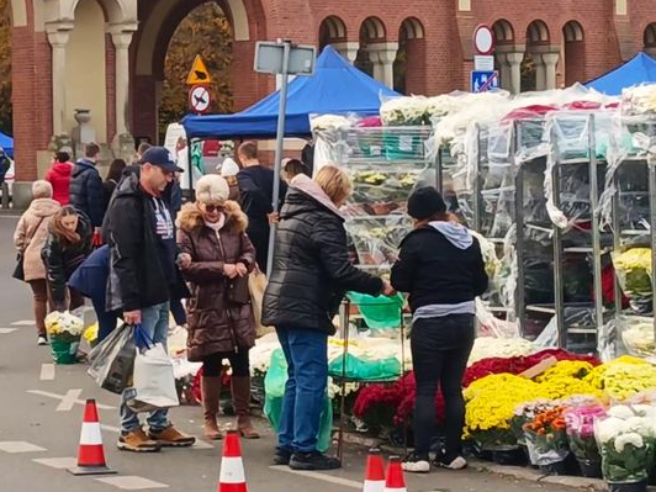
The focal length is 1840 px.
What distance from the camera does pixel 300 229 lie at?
37.7 ft

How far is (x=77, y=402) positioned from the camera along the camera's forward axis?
14942 mm

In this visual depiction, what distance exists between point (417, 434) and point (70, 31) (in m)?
31.1

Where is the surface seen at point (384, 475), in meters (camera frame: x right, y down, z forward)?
(0.29, 1.18, 9.47)

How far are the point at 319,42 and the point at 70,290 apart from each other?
2961 cm

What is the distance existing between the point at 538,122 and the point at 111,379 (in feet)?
15.1

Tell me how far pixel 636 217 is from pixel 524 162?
1.28 m

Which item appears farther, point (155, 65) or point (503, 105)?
point (155, 65)

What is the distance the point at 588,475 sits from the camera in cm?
1083

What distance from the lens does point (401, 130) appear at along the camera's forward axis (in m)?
15.8

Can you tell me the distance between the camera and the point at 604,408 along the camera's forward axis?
11.0m

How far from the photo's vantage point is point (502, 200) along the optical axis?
15143 mm

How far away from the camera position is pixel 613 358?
13927mm

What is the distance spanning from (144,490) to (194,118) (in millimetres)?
13709

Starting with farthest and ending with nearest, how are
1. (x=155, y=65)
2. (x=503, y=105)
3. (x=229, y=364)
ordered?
(x=155, y=65) > (x=503, y=105) > (x=229, y=364)

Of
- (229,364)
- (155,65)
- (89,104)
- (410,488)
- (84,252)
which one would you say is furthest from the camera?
(155,65)

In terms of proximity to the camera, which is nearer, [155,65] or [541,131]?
[541,131]

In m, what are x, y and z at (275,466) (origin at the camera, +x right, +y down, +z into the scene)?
(-0.33, 1.39, 11.60)

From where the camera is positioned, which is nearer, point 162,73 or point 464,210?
point 464,210

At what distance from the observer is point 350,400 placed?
1301 cm

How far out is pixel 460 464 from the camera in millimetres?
11463

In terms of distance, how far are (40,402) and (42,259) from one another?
3.89 metres

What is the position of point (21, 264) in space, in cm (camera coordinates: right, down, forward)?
(-317, 19, 1904)
